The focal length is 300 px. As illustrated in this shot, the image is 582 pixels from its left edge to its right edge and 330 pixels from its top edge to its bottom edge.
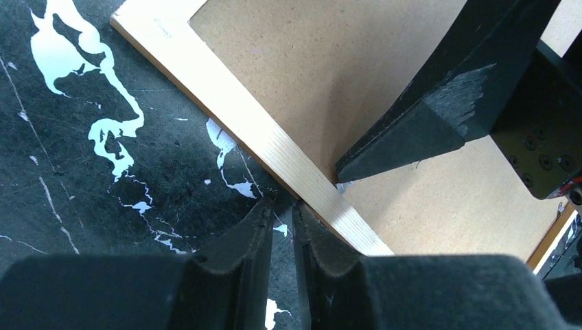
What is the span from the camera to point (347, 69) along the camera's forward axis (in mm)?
140

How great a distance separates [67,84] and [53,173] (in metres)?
0.031

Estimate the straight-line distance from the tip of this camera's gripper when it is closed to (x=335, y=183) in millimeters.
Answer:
30

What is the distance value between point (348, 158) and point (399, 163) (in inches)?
1.08

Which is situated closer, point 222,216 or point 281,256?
point 222,216

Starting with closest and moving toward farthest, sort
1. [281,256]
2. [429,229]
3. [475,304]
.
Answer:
[475,304], [281,256], [429,229]

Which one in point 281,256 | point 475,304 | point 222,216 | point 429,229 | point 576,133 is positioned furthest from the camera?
point 429,229

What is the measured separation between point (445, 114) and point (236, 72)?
8.6cm

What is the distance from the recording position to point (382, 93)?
15.3 centimetres

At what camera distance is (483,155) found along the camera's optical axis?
0.738 ft

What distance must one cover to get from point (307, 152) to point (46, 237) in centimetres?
10.8

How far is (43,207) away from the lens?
0.340 ft

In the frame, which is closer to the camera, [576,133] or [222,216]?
[576,133]

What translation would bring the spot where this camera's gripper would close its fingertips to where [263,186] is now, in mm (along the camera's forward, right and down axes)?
(-3, -9, -8)

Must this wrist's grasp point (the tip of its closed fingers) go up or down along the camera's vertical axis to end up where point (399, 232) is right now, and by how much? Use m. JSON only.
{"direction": "down", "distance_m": 0.025}

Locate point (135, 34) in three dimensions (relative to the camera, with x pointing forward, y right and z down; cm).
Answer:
(9.3, -4.7, -4.2)

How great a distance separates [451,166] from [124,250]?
0.672ft

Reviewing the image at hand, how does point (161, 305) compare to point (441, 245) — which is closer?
point (161, 305)

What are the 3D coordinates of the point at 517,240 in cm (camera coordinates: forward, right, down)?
(30.5, 24.2, 7.6)

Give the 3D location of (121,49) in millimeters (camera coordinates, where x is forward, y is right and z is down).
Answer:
(102, -57, -41)

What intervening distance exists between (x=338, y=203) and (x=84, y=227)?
11.1 cm

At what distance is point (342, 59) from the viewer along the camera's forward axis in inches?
5.38

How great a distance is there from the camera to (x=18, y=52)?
0.293 feet

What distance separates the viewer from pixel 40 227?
0.344 feet

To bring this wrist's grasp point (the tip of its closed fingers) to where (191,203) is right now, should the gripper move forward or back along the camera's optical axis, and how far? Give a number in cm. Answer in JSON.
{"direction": "back", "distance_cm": 1.9}

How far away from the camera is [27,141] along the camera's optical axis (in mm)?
96

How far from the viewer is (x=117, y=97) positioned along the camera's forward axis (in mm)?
105
